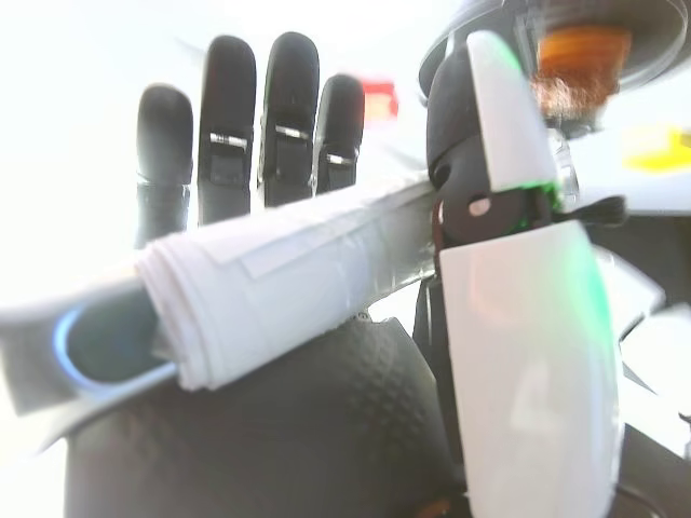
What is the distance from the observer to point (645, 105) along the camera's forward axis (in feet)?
0.633

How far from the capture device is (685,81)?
170 mm

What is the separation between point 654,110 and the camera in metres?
0.194

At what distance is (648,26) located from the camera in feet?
0.464

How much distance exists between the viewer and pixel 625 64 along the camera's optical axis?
0.168 m

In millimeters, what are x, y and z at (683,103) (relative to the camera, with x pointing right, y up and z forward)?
(190, 99, 180)

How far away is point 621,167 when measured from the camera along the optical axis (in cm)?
31.2

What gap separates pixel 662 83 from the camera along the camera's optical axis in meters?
0.175

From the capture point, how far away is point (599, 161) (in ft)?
1.028

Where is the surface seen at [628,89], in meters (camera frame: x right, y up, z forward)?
(0.161, 0.108, 0.185)

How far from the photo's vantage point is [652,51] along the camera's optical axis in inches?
6.18
